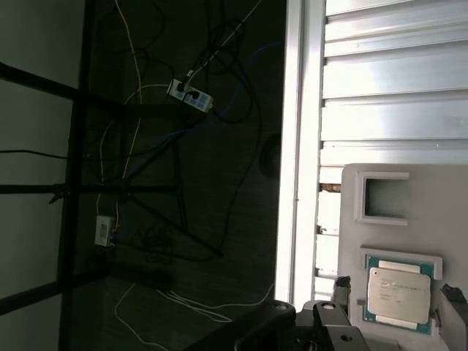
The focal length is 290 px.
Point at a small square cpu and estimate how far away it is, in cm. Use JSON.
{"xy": [397, 294], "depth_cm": 21.6}
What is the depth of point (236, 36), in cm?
115.6
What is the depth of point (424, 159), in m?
0.227
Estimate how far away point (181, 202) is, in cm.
124.3
